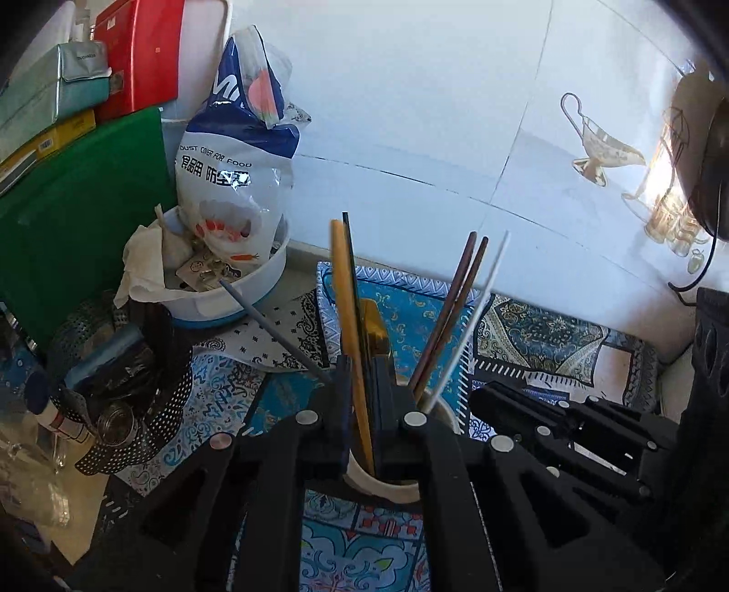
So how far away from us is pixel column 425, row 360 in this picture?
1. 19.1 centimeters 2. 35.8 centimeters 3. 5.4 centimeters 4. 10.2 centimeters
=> 1.
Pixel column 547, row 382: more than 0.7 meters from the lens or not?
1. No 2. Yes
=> 1.
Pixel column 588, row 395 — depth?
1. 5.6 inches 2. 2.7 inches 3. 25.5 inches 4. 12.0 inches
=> 4.
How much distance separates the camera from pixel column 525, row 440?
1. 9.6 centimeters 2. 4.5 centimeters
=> 1.
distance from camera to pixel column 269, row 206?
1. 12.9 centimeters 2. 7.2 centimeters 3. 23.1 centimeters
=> 3.
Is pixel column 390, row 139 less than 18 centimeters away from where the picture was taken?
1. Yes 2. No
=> 2.
